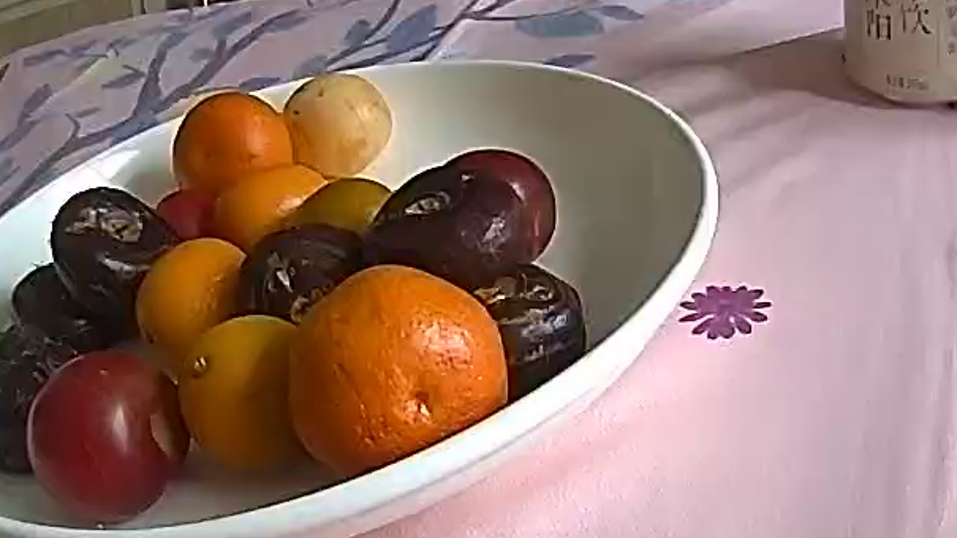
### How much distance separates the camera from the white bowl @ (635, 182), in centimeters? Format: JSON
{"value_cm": 29.8}

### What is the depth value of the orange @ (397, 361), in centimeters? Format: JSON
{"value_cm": 19.1}

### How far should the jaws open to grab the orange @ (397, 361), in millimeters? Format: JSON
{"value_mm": 45}

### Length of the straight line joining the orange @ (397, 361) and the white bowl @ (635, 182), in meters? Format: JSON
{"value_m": 0.133}

